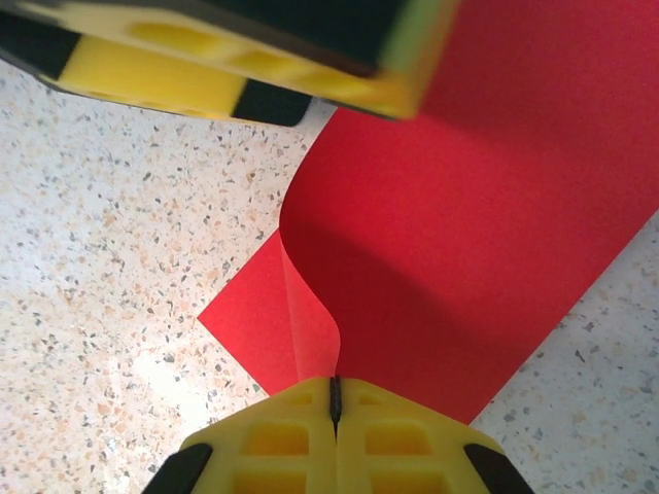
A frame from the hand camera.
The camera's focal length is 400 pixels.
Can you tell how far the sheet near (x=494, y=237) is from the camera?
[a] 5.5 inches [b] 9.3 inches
a
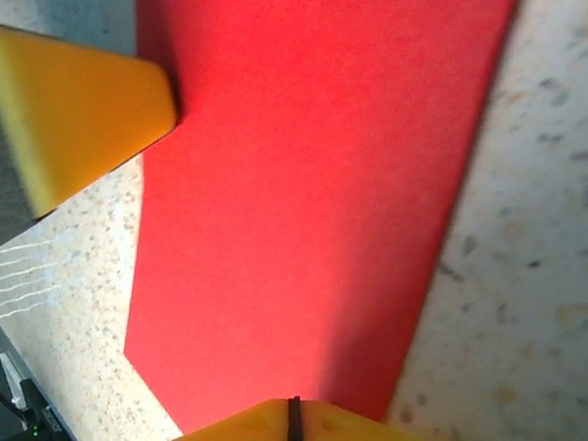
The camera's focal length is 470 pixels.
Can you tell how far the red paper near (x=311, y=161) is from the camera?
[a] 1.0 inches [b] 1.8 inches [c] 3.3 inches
c
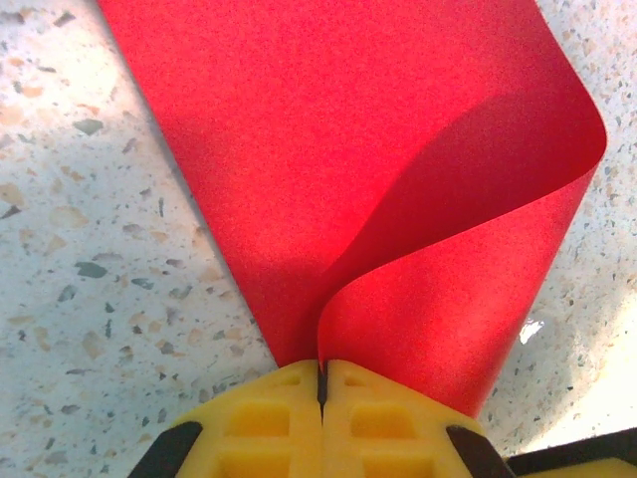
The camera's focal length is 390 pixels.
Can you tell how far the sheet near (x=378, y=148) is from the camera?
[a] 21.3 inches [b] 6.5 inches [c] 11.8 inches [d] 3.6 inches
d
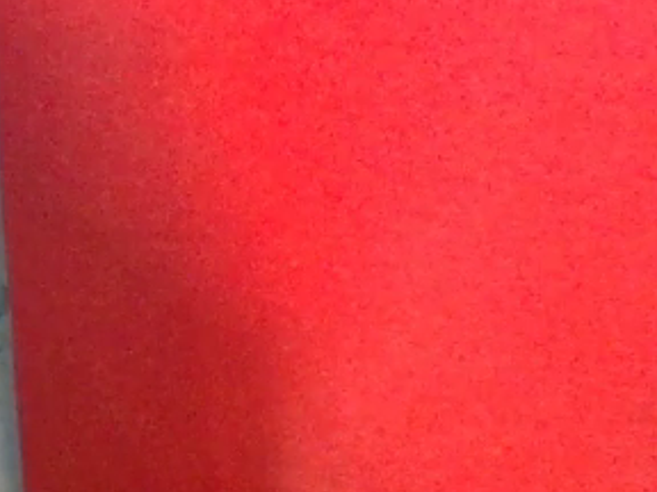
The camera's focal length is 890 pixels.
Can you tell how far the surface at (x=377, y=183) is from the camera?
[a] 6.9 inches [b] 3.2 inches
b
